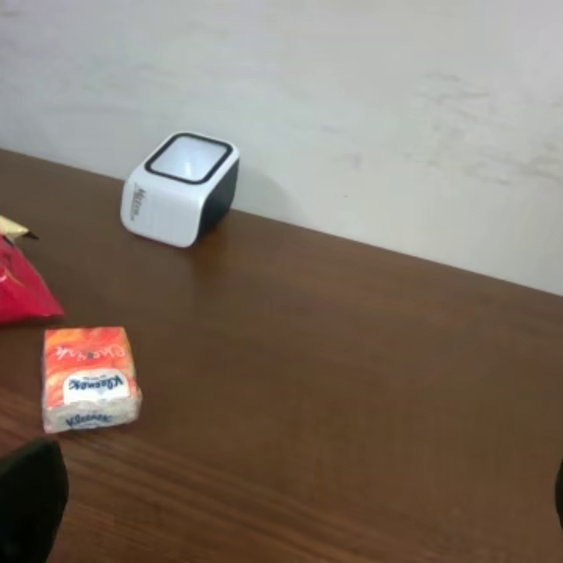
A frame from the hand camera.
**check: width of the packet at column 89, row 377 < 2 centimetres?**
No.

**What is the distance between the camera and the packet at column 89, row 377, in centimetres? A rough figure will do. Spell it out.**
Thirty centimetres.

